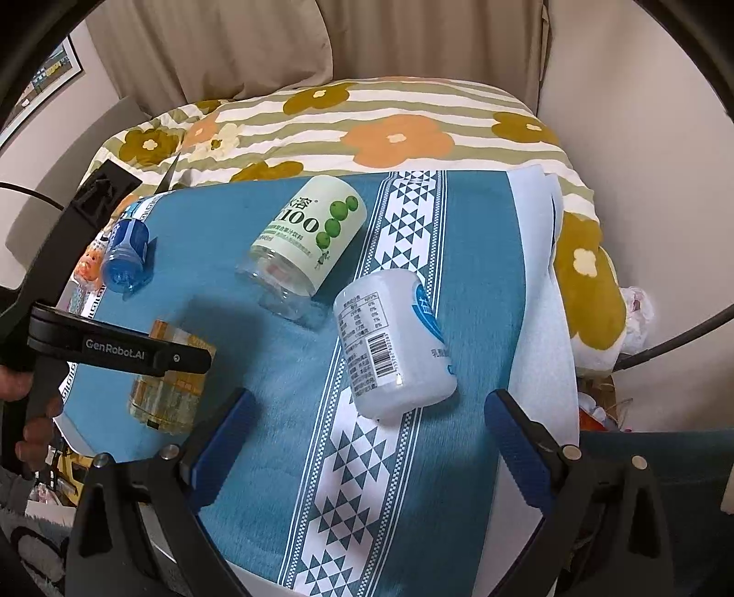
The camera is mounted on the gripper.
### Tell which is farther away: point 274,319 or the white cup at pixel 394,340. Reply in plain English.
Of point 274,319 and the white cup at pixel 394,340, the camera is farther from point 274,319.

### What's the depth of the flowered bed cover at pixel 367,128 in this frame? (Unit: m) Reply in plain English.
The camera sees the flowered bed cover at pixel 367,128 at a depth of 0.653 m.

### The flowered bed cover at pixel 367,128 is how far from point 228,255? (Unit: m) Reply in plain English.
Point 228,255 and the flowered bed cover at pixel 367,128 are 0.608 m apart.

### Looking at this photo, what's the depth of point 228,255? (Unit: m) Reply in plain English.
The depth of point 228,255 is 0.264 m.

